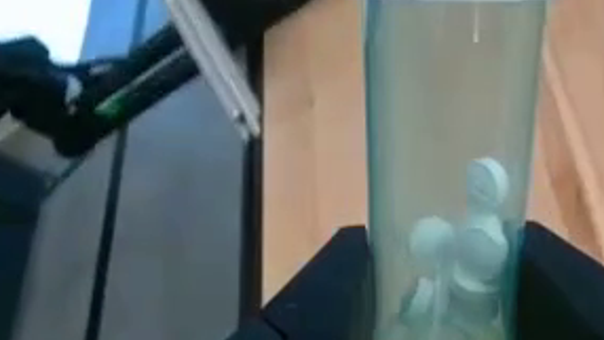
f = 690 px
I want to know how far the pale green medicine bottle near column 455, row 178 is from the camera.
=> around 0.088 meters
What distance separates pixel column 600, row 49 from the camera?
=> around 0.360 meters
Please give distance of the pale green medicine bottle near column 455, row 178 from pixel column 600, row 49.
=> around 0.315 meters
What distance is pixel column 294, row 315 from the camera at?
=> around 0.075 meters
Find the distance between pixel column 294, row 315 and pixel column 36, row 159.
=> around 2.795 meters
Depth-wise, which is further back, pixel column 176, row 136 or pixel column 36, row 159?
=> pixel column 36, row 159
How do pixel column 235, row 222 and pixel column 112, row 265 compare, which is closer to the camera?
=> pixel column 235, row 222
distance pixel column 353, row 336 and pixel column 235, row 222
=> around 0.442 meters
